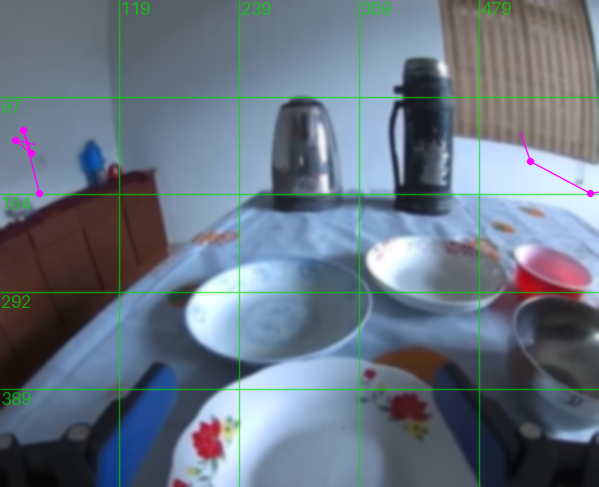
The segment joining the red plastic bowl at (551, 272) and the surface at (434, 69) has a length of 43 centimetres.
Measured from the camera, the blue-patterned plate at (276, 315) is 31 centimetres away.
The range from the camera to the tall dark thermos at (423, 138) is 56 centimetres.
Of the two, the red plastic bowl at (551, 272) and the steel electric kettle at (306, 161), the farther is the steel electric kettle.
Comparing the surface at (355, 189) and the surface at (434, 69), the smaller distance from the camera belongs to the surface at (434, 69).
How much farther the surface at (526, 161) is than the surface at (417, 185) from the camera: 94 centimetres.
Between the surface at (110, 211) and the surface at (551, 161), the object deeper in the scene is the surface at (110, 211).
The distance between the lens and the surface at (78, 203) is 163 centimetres.
